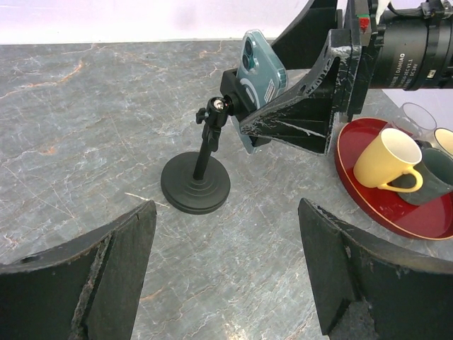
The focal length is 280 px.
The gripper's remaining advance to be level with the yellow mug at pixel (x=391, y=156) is 23.8 cm.
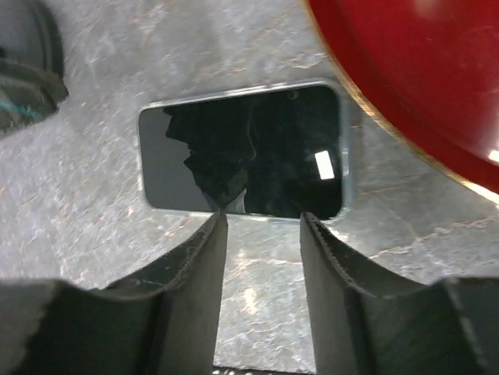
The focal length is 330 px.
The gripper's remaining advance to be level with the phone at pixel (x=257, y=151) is 4.8 cm.
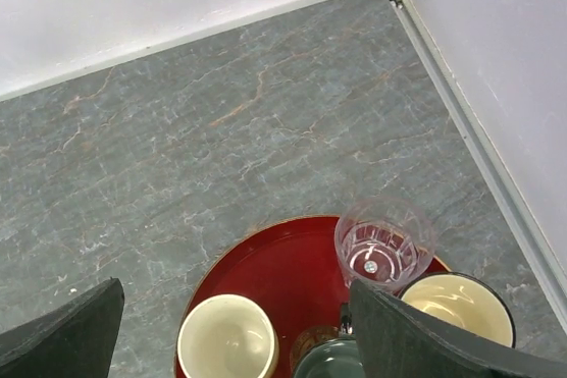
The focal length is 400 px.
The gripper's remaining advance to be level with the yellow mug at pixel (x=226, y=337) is 6.7 cm.
